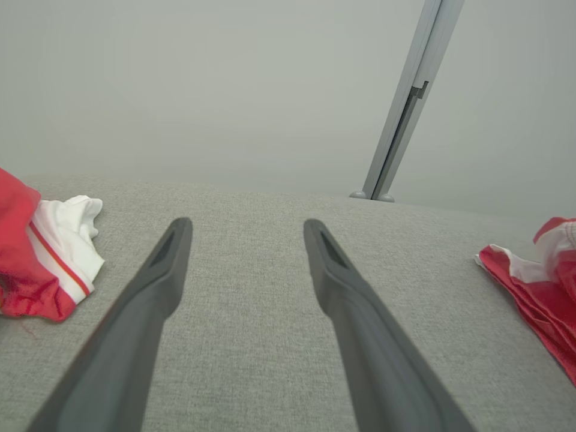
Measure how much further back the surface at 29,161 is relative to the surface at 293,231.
About 33.0 centimeters.
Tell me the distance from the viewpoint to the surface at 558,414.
About 19.2 centimeters.
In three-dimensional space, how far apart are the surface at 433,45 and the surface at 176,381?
About 68.4 centimeters.
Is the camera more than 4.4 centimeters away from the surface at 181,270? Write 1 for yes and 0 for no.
1
